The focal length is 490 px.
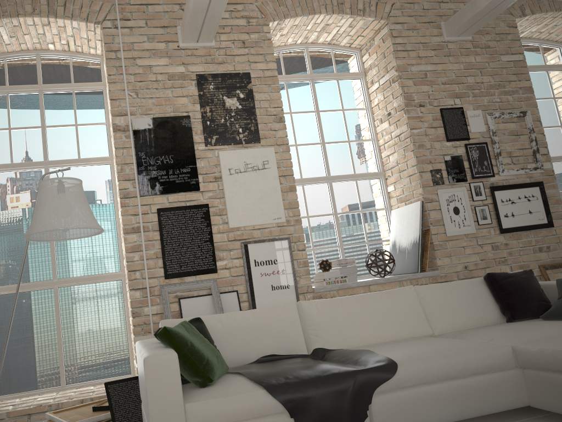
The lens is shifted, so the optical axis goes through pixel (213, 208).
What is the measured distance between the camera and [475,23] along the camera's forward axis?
18.1 feet

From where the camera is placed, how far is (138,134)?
4788 millimetres

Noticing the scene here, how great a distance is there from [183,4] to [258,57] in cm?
98

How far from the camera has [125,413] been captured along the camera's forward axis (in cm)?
353

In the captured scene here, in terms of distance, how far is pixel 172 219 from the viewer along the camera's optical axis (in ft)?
15.4

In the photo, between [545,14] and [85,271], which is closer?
[85,271]

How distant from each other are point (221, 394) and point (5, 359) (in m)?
3.20

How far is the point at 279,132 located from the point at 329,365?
292 cm

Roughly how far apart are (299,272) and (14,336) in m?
2.92

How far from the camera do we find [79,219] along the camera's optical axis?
2723 mm

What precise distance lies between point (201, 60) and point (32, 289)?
2930 mm

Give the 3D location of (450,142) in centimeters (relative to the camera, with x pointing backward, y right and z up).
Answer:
(-549, 266, 75)

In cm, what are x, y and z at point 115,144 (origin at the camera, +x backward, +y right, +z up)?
(-475, -95, 62)

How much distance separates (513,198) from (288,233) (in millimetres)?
2704

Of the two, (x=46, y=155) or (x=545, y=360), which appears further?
(x=46, y=155)

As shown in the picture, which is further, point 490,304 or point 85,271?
point 85,271

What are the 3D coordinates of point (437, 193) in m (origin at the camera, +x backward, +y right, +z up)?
(-5.34, 2.44, 0.16)

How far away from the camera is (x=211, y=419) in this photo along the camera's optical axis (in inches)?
94.9

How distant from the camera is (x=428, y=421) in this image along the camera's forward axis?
2.63 meters

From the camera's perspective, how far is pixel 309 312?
3.45m

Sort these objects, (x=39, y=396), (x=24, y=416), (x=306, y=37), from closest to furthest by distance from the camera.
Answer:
1. (x=24, y=416)
2. (x=39, y=396)
3. (x=306, y=37)

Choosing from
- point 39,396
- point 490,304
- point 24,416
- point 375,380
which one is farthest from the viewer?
point 39,396

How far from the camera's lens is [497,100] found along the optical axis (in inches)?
225
